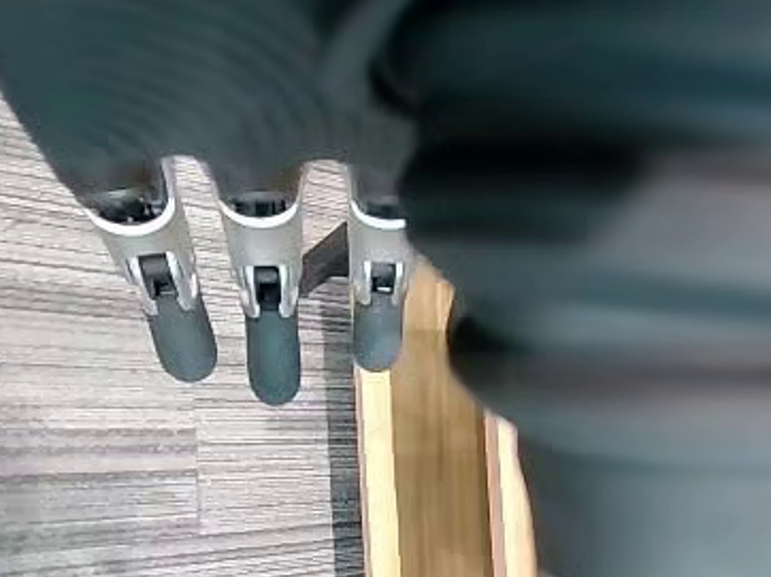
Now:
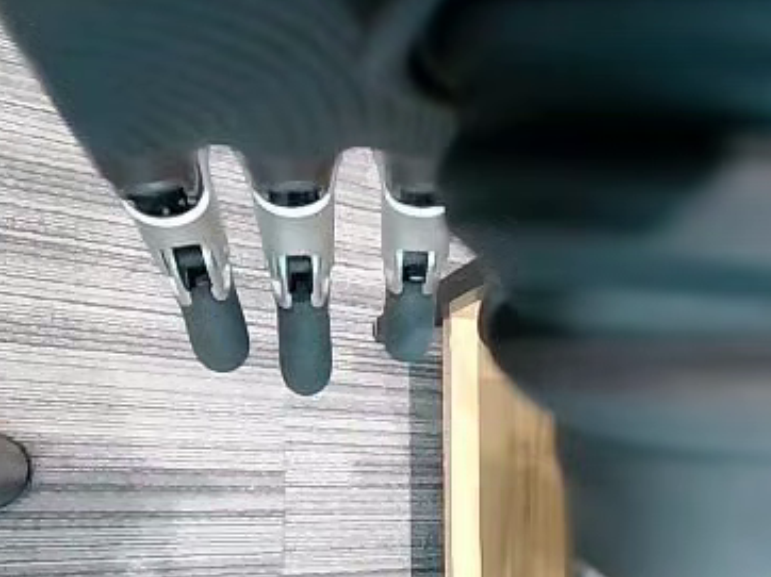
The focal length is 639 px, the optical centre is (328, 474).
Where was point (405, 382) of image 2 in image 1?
[319, 337]
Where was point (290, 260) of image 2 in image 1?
moved
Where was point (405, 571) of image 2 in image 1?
[327, 526]
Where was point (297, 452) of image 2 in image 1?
[207, 409]
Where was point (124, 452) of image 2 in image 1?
[18, 413]
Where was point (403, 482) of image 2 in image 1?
[320, 437]
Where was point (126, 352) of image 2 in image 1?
[14, 307]
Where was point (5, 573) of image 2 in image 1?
out of view
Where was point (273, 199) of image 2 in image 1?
on the gripper
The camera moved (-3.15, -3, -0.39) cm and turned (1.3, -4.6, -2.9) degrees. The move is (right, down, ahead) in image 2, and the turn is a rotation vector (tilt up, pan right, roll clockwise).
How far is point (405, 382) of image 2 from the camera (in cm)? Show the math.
Same point in image 1: (319, 337)
Lens distortion: small
Without the rotation = (319, 337) rotated by (-1.3, 4.6, 2.9) degrees = (377, 353)
Parallax in y = 353 - 382 = -29 px
Pixels from centre = 353 - 474 = -121 px
Depth = (focal length × move down - pixels from centre × move ahead) / parallax = (639 × (-3) - (-121) × (-0.39)) / (-29) = (-1917 - 47.19) / (-29) = -1964.19 / (-29) = 67.7 cm
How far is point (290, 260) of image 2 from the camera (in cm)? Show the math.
Same point in image 1: it moved, so can't triangulate
Estimated depth ≈ 13.6 cm
